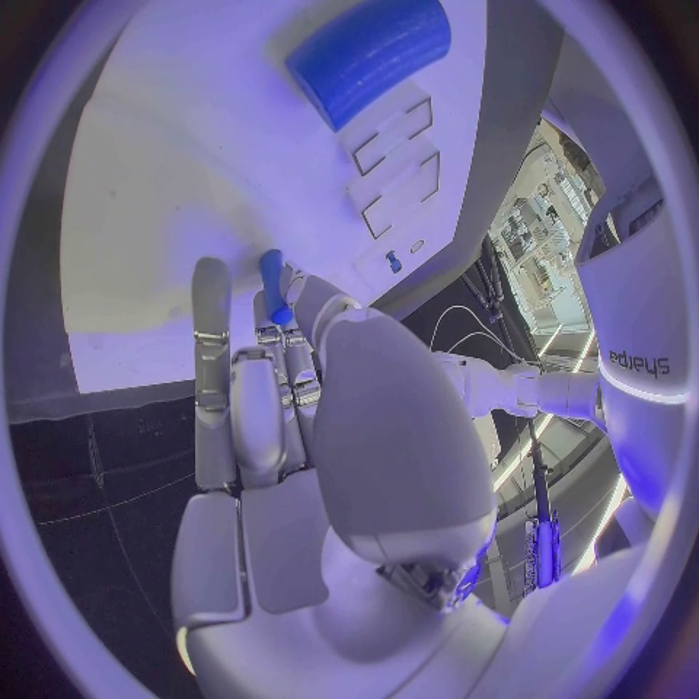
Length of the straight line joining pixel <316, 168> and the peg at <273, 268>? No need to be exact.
The direct distance between pixel <316, 168> and the peg at <273, 268> works out to 6cm.
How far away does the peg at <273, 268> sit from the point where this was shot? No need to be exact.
The camera is separated from the peg at <273, 268> by 12cm.
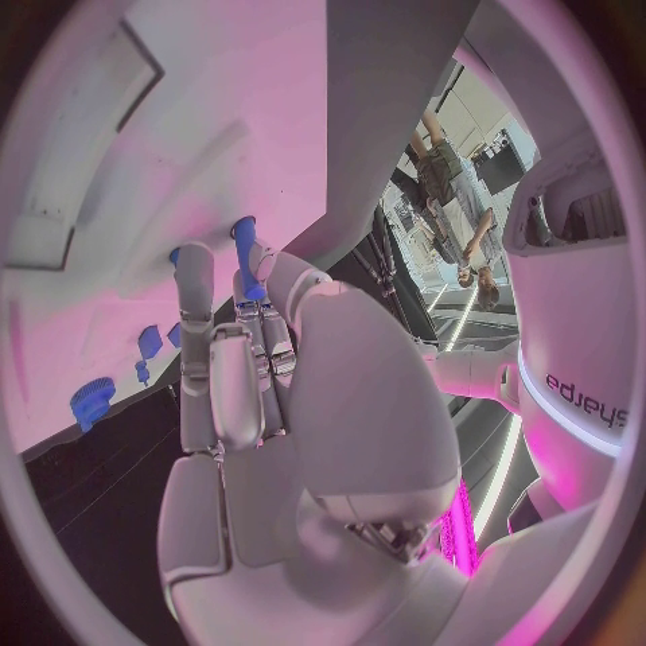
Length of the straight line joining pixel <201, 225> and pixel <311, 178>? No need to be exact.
The direct distance between pixel <201, 225> and pixel <311, 178> works out to 9cm.
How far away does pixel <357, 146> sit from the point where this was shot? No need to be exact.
The camera is separated from pixel <357, 146> by 13cm.
